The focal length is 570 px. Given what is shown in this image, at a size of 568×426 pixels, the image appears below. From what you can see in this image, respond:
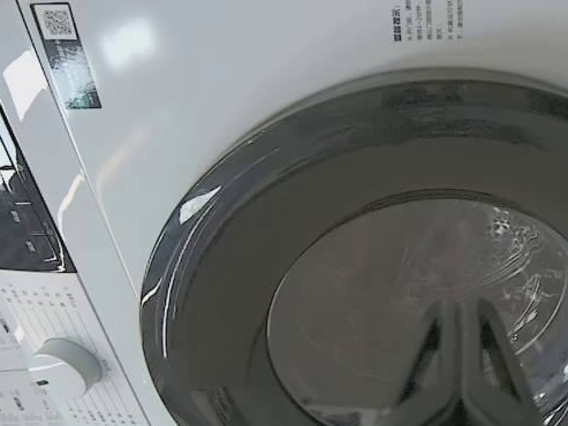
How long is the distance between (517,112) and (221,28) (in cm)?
19.9

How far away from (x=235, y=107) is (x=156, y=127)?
0.058m

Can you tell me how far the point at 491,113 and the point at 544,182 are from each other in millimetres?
69

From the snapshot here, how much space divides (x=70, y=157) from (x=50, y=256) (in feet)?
0.312

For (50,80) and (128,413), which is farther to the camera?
(128,413)

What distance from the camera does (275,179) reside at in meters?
0.391

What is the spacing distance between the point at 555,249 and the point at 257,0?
293 millimetres

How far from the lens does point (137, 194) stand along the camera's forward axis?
465 mm

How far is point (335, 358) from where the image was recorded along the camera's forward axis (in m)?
0.541

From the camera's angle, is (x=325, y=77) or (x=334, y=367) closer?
(x=325, y=77)

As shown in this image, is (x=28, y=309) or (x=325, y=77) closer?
(x=325, y=77)

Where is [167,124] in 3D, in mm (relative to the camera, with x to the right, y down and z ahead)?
(-77, -61, 432)

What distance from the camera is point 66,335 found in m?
0.555

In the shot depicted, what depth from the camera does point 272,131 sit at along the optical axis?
37.6 cm

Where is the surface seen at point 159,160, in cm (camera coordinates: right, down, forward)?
(-8.5, -3.7, 44.7)

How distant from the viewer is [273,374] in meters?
0.525

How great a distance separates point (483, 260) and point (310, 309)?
156mm

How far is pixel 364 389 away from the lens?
55.7cm

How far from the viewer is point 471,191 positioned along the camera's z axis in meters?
0.385

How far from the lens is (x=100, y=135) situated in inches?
17.53

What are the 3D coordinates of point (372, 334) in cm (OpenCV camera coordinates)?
(8.2, 11.6, 53.1)
